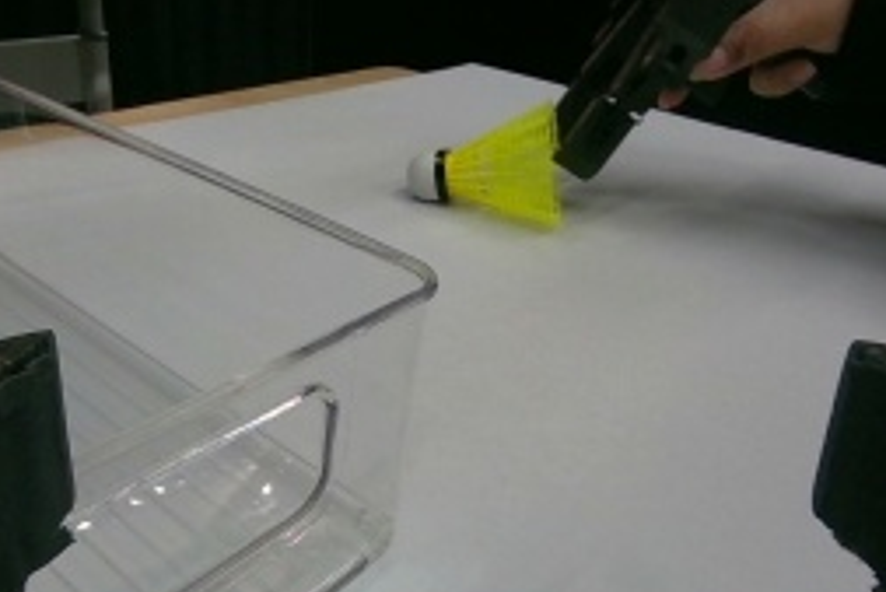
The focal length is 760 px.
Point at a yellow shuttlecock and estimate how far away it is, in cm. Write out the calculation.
Position in the image: (499, 173)
Endpoints: (411, 171), (550, 164)
Apparent span = √((550 − 411)² + (171 − 164)²) = 139 px
Real span ≈ 7.3 cm
Distance from the camera = focal length × real span ÷ apparent span = 760 × 7.3 ÷ 139 = 39.9 cm
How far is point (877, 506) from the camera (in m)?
0.08
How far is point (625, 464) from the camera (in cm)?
24.2
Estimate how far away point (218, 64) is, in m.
2.02
